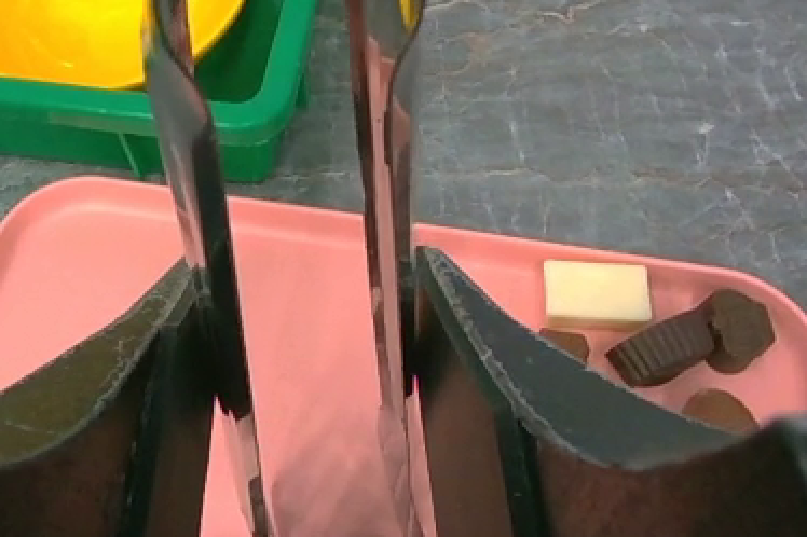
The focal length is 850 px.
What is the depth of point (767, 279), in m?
0.315
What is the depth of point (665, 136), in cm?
35.3
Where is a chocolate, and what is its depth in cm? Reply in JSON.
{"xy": [669, 346], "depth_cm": 28.0}
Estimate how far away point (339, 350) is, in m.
0.303
